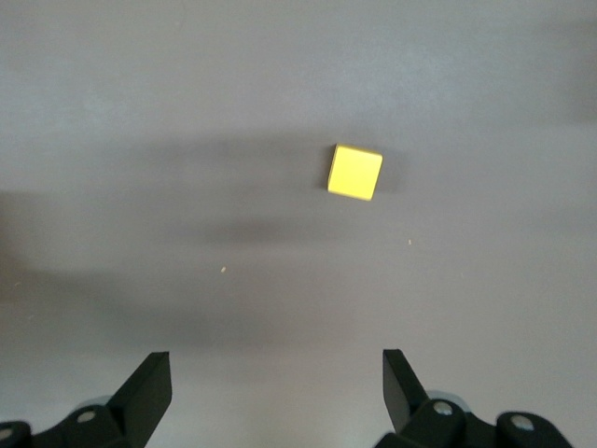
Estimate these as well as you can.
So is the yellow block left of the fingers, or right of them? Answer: right
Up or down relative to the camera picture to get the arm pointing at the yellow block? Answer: up
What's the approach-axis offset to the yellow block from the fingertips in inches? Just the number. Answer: 9.4
